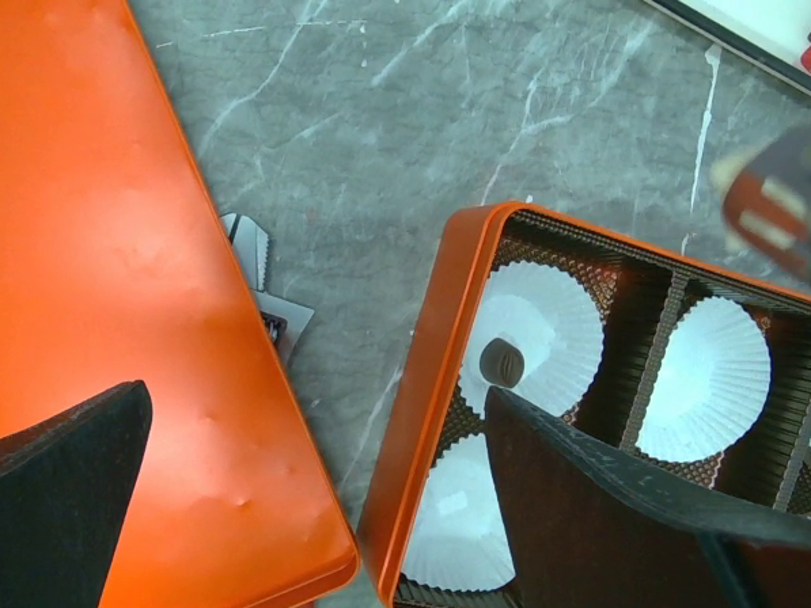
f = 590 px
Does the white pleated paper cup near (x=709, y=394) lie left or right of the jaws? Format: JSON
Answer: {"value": "right"}
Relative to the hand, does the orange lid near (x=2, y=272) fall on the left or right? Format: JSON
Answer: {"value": "left"}
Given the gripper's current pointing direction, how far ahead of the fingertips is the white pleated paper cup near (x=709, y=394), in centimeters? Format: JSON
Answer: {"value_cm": 10.4}
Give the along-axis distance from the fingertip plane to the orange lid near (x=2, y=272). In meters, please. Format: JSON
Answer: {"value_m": 0.105}
